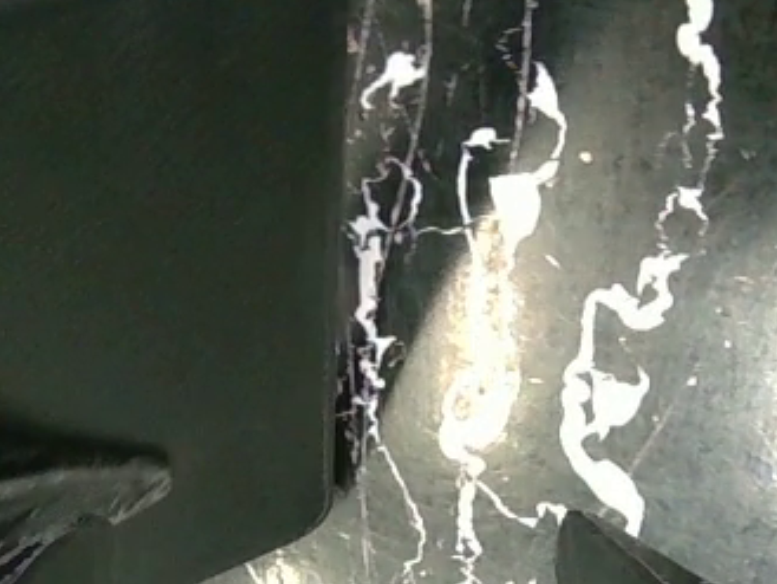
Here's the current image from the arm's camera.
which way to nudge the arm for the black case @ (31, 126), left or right Left
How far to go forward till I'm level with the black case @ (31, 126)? 57 millimeters
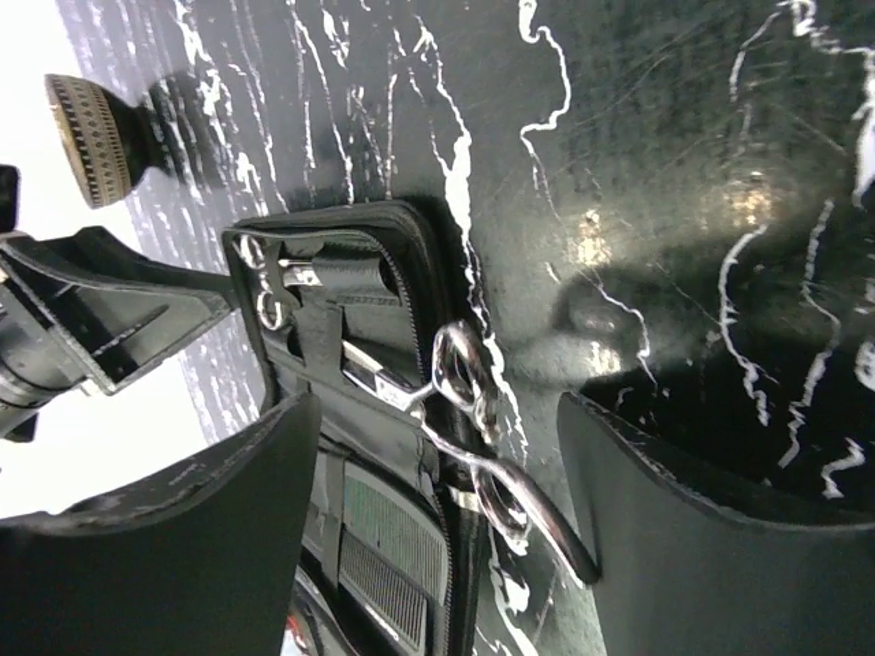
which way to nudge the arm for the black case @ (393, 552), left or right Left
